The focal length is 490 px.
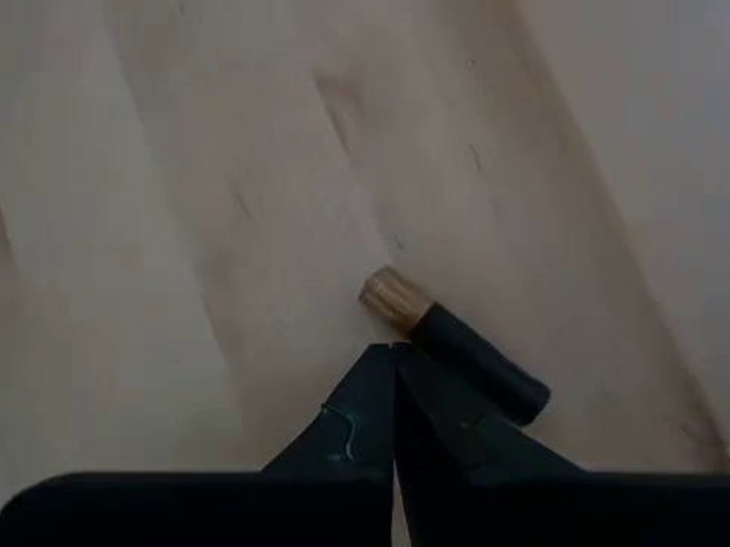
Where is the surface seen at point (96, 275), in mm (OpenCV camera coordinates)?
(-70, 1, 125)

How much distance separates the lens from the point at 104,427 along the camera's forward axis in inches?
4.71

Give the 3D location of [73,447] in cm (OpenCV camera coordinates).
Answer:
(-7.4, 4.4, 12.0)

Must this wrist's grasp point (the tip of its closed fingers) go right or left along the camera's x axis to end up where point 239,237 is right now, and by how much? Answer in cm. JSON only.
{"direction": "left", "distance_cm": 3.6}

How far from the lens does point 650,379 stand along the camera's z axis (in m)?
0.103

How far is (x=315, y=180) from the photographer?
0.119 m

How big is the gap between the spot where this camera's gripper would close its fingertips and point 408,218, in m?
0.033

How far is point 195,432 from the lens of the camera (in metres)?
0.116

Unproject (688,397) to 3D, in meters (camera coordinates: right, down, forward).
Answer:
(0.065, 0.025, 0.101)

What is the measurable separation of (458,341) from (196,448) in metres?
0.067

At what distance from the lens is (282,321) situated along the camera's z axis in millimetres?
116

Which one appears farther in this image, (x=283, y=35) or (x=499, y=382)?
(x=283, y=35)

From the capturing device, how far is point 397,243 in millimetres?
114

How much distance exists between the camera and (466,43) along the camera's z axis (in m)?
0.117

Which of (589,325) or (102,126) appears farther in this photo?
(102,126)

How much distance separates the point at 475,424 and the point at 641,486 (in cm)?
3.4

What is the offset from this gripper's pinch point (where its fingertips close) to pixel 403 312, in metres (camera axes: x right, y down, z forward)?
(0.003, -0.011, -0.001)

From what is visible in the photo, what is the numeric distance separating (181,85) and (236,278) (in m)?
0.054

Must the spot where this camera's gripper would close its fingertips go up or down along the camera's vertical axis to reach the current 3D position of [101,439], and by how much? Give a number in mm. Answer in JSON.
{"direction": "down", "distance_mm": 23}

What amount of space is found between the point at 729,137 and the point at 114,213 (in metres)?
0.144

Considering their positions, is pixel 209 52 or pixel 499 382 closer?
pixel 499 382

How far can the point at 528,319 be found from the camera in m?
0.108

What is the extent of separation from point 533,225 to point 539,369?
0.031 m

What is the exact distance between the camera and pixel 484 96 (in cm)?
11.5
